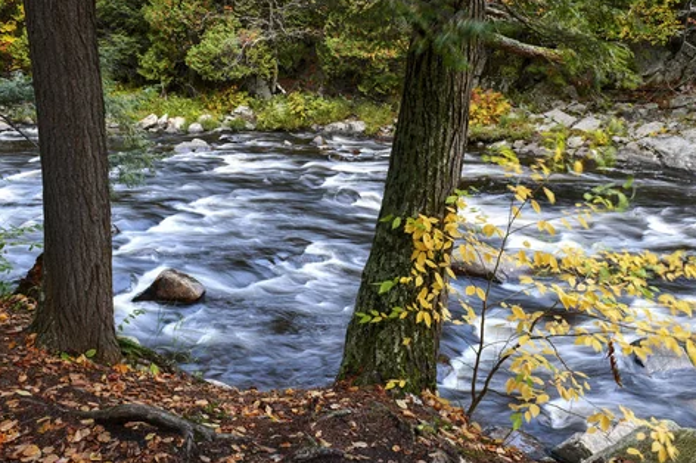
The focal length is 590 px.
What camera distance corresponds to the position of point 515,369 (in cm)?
320

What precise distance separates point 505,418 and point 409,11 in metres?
3.89

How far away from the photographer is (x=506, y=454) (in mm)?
3663

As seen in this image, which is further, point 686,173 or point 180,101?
point 180,101

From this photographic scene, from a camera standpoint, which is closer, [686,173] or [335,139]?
[686,173]

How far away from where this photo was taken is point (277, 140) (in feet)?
60.6

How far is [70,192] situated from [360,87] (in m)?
19.0

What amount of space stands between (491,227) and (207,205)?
9.32 m

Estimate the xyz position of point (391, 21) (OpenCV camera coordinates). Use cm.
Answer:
(23, -112, 312)

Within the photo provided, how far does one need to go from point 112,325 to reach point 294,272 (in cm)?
454

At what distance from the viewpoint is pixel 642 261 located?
342 cm

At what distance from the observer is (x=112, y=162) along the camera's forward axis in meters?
5.77

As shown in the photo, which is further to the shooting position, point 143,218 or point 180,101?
point 180,101

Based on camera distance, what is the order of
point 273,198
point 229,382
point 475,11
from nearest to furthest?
point 475,11 → point 229,382 → point 273,198

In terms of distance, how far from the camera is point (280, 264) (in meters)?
8.84

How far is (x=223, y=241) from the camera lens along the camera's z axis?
9.73 meters

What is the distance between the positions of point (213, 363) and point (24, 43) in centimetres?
2245

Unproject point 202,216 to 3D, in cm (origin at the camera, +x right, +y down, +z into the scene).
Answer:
(-273, -29, 1101)

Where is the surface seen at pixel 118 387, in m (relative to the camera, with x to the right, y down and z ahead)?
(-1.45, 0.98, 3.71)

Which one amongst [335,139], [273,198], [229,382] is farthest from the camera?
[335,139]

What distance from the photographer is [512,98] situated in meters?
19.9

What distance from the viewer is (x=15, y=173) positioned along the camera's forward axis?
1295 centimetres

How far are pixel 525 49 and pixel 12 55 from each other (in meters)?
25.8
